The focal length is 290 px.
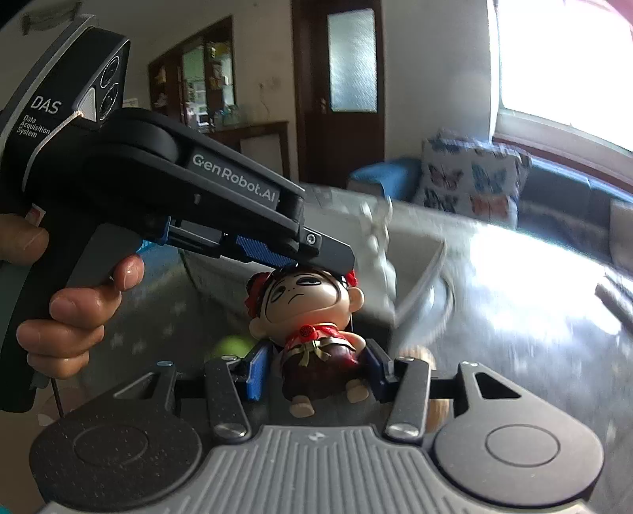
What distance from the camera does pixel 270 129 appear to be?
7.779 ft

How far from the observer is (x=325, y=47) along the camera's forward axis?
6.805ft

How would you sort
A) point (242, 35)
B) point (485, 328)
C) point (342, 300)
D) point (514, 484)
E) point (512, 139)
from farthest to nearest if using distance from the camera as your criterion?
point (242, 35) > point (512, 139) > point (485, 328) > point (342, 300) > point (514, 484)

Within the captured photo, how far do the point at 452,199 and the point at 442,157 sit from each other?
0.849 feet

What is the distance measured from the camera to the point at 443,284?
1.262ft

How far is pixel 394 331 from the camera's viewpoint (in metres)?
0.227

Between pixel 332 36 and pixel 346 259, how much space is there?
9.296ft

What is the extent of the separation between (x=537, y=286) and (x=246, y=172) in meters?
0.461

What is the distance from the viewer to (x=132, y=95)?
10.922 ft

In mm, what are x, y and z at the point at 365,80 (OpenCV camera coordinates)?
(429, -1677, 2106)

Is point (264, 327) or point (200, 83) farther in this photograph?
point (200, 83)

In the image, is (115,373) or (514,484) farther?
(115,373)

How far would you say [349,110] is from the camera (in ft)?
7.385

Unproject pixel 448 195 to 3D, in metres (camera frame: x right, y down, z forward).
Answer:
(0.728, -0.438, 1.464)

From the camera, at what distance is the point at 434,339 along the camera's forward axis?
0.300 metres

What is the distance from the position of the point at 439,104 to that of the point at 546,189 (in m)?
0.895

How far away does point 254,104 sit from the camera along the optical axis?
2.519 metres

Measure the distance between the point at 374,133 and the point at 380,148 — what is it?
0.236 m

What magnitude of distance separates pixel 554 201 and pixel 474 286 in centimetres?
158.2

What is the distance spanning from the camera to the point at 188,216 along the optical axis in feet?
0.360

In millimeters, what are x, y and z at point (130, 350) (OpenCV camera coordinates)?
(-220, 90, 290)

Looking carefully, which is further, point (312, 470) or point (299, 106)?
point (299, 106)

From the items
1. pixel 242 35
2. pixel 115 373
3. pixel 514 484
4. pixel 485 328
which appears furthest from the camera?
pixel 242 35
